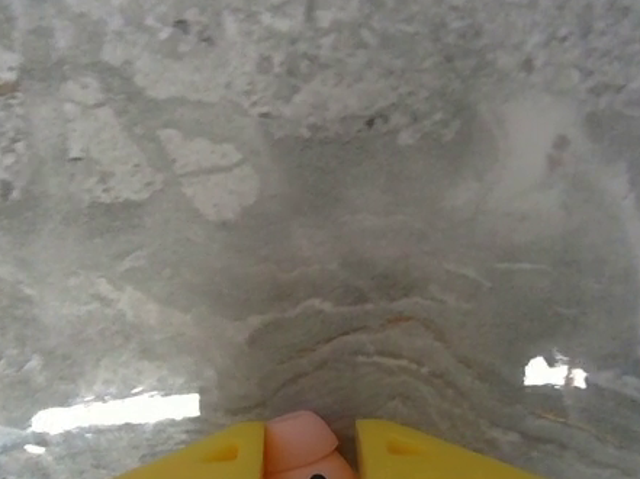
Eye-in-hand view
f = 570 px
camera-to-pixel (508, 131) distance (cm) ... 8.1
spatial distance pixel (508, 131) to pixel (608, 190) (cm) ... 1.7
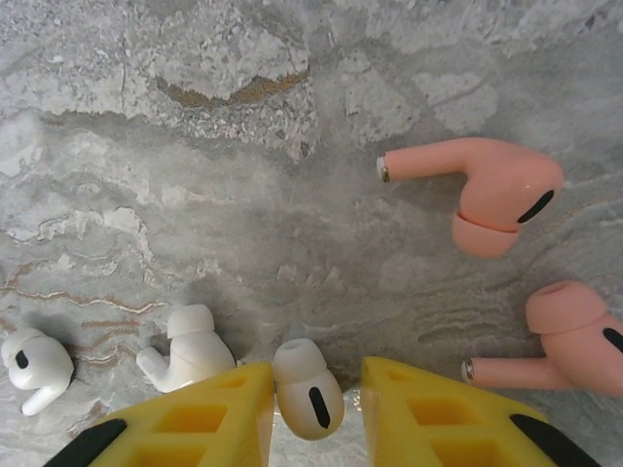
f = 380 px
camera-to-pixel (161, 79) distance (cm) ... 9.5
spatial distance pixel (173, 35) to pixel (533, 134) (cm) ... 8.5
